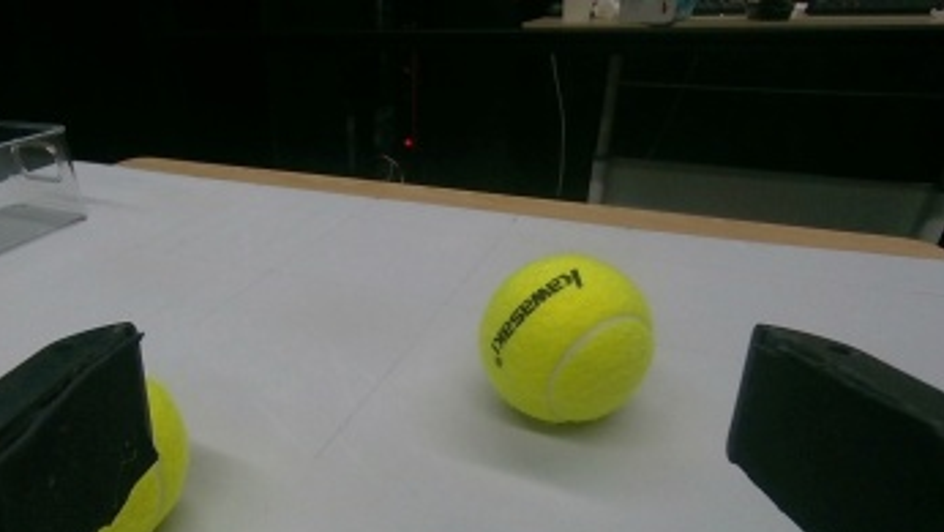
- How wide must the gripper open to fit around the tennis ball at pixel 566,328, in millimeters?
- 62 millimeters
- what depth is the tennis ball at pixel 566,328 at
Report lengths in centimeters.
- 20.8 centimeters
